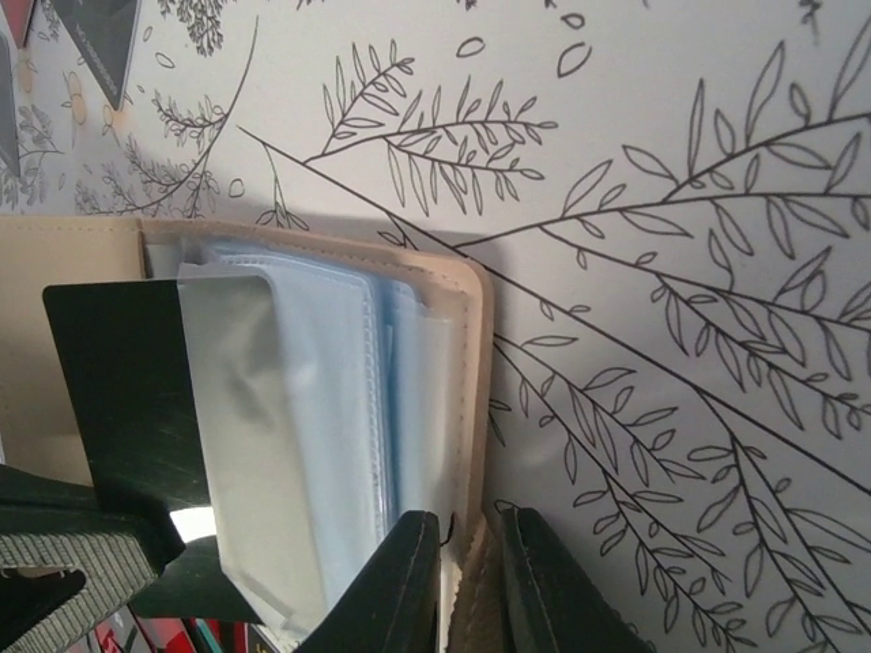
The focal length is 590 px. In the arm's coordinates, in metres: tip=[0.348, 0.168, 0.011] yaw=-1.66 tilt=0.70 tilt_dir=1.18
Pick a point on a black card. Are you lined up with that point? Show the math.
Black card: pixel (102, 33)
Going straight down, the gripper lands at: (488, 533)
Error right in the picture ≈ -0.130 m
Error up in the picture ≈ 0.099 m
Picture right, in the arm's axes = (cos(yaw), sin(yaw)) = (cos(-1.66), sin(-1.66)) = (-0.089, -0.996)
Picture up, in the arm's axes = (-sin(yaw), cos(yaw)) = (0.996, -0.089)
Move = error right * picture right + error up * picture up = -0.130 * (-0.089, -0.996) + 0.099 * (0.996, -0.089) = (0.110, 0.121) m
New position = tip + move = (0.348, 0.168) + (0.110, 0.121) = (0.458, 0.289) m
Length of the move = sqrt(0.110^2 + 0.121^2) = 0.164 m
Lined up (within 0.02 m)? 0.164 >= 0.02, so no
